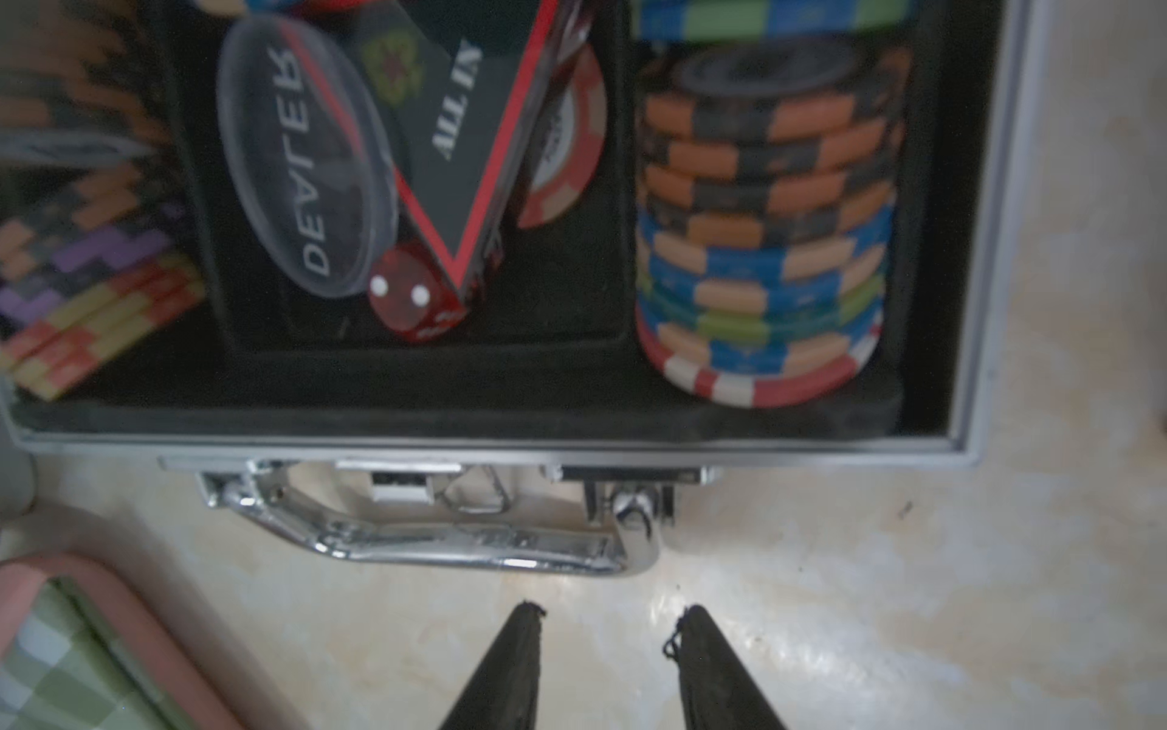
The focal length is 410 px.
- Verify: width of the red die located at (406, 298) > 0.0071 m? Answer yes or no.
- Yes.
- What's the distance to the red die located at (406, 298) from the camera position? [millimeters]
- About 88 mm from the camera.
